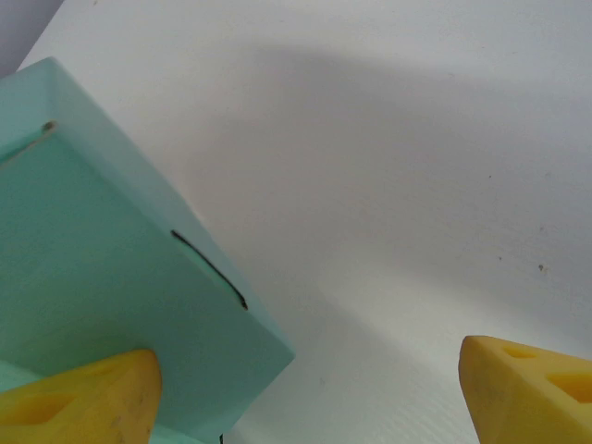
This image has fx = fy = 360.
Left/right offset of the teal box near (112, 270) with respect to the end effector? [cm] Left 4.3 centimeters
